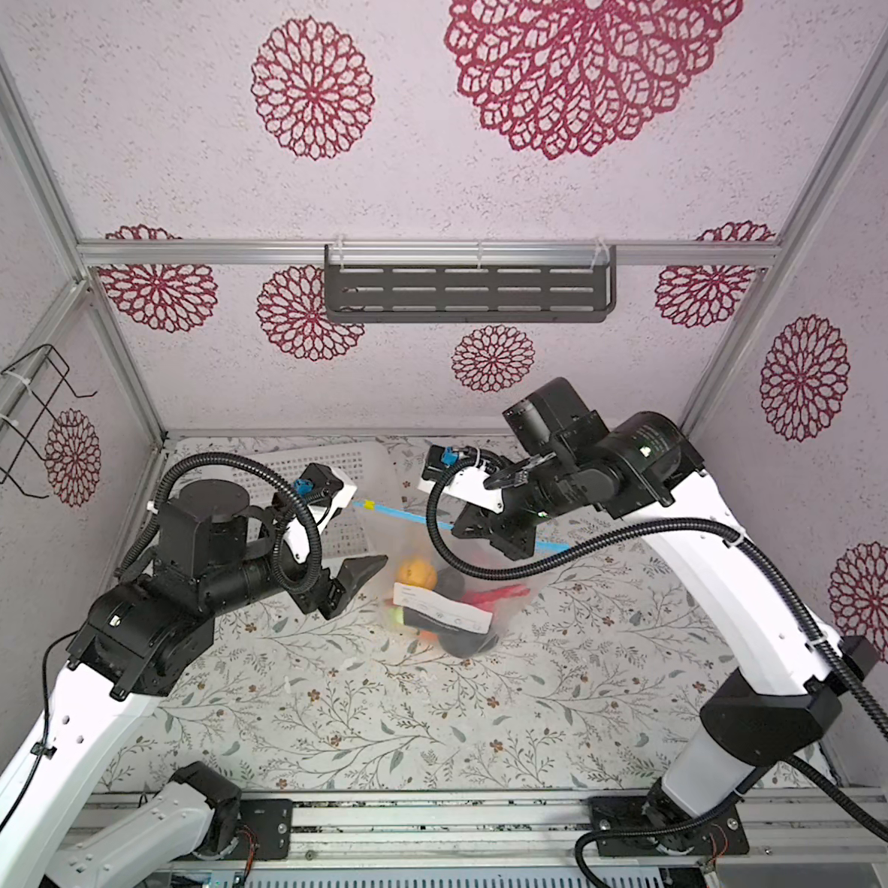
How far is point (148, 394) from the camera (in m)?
1.186
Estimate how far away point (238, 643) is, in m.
0.929
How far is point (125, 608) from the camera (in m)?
0.433
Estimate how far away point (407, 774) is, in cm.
80.3
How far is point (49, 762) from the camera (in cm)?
39.2
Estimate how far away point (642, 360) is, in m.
1.153
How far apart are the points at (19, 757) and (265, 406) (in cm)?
89.9
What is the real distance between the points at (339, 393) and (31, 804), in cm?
92.8
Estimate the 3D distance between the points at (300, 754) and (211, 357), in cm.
75.4
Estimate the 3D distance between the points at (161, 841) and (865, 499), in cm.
101.6
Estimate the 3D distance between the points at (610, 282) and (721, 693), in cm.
68.7
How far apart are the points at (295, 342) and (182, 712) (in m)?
0.692
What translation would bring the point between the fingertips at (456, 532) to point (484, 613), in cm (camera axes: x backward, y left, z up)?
-6.5, -4.4, -11.3
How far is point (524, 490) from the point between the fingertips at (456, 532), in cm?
13.9
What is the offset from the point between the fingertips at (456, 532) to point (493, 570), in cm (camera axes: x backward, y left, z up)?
19.6, -1.1, -1.7
